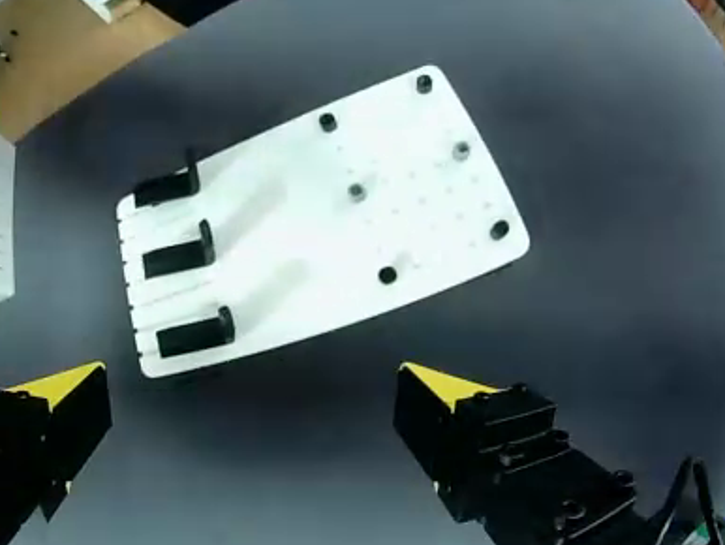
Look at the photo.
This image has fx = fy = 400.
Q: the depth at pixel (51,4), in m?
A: Pixel (51,4) sits about 1.558m away.
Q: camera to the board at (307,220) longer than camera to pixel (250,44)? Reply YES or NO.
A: NO
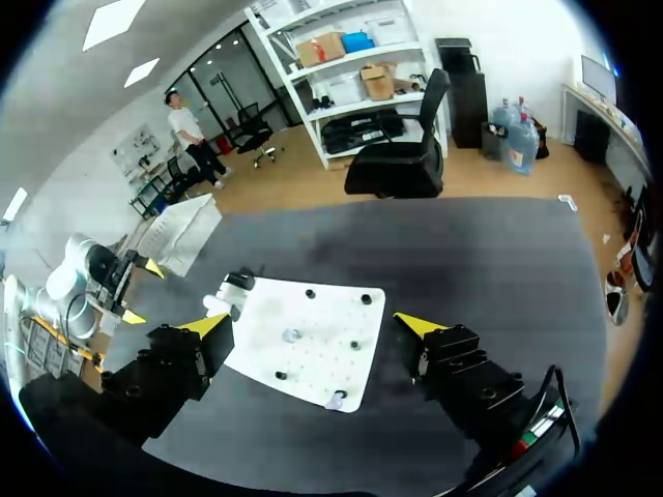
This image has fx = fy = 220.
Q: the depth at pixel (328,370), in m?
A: Pixel (328,370) sits about 0.225m away.
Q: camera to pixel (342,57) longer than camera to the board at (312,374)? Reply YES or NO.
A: YES
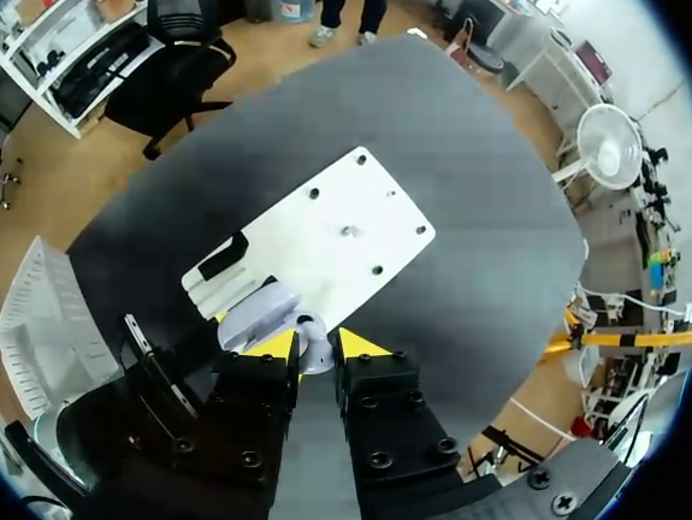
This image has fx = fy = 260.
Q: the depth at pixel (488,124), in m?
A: Pixel (488,124) sits about 0.396m away.
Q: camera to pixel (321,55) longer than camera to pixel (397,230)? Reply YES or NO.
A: YES
